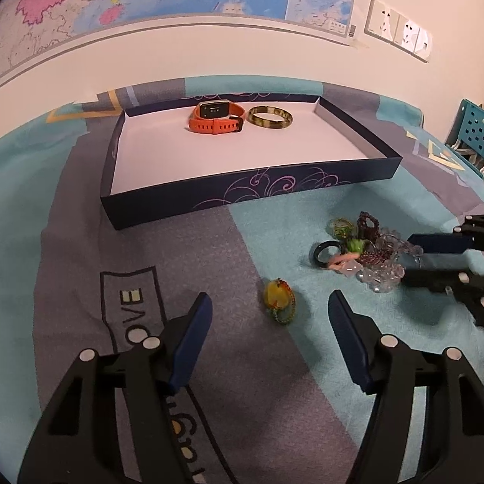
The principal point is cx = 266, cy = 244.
Prompt: Report x, y, z in inches for the yellow pendant, relative to the camera, with axes x right, y down, z forward.
Response: 0.2, 1.5, 5.0

